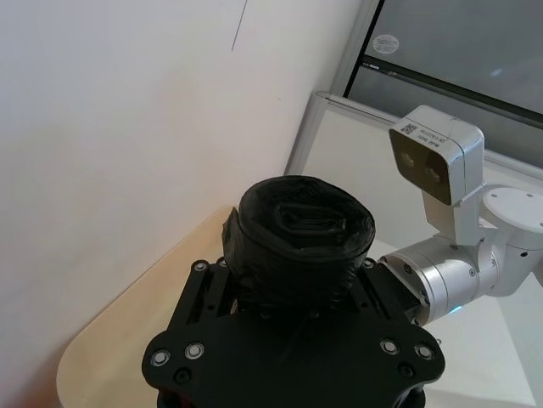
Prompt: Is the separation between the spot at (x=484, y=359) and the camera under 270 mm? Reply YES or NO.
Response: NO

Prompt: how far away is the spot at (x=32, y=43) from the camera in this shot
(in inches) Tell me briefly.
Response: The spot at (x=32, y=43) appears at a camera distance of 6.0 in.

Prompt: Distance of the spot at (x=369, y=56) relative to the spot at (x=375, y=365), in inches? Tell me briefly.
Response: The distance of the spot at (x=375, y=365) from the spot at (x=369, y=56) is about 34.3 in.

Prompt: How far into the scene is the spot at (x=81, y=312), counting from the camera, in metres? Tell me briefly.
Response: The distance between the lens and the spot at (x=81, y=312) is 0.278 m.

